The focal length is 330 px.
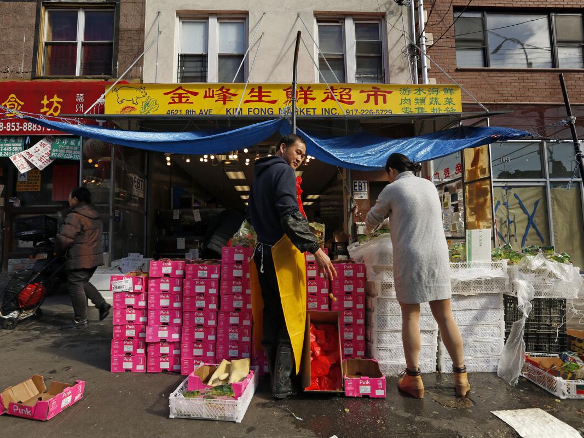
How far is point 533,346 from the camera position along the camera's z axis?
11.8 ft

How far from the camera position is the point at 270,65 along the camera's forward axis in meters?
7.54

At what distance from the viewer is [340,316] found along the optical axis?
3110 millimetres

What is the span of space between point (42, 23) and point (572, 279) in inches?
437

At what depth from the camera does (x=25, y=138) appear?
709cm

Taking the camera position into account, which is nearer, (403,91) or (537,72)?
(403,91)

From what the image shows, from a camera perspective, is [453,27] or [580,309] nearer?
[580,309]

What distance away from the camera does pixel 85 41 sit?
786cm

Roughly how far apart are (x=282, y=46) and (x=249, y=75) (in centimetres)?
112

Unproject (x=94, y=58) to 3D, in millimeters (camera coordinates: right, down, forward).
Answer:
(-4742, -3847, 7876)

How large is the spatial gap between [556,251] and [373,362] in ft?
25.6

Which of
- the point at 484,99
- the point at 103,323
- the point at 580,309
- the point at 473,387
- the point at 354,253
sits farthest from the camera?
the point at 484,99

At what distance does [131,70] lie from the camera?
755cm

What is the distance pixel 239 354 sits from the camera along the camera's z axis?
3343mm

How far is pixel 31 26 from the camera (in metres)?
7.72

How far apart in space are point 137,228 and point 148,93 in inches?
129

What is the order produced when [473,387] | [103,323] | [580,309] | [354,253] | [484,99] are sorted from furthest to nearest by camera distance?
[484,99] > [580,309] > [103,323] > [354,253] > [473,387]

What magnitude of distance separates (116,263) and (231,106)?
3.87 metres

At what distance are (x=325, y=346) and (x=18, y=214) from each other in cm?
913

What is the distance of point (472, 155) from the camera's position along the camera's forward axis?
22.3 ft

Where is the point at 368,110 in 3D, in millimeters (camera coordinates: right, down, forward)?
(1393, -1999, 6137)

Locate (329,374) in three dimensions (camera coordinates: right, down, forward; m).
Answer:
(0.33, 1.39, 2.96)

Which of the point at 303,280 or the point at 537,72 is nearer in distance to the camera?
the point at 303,280
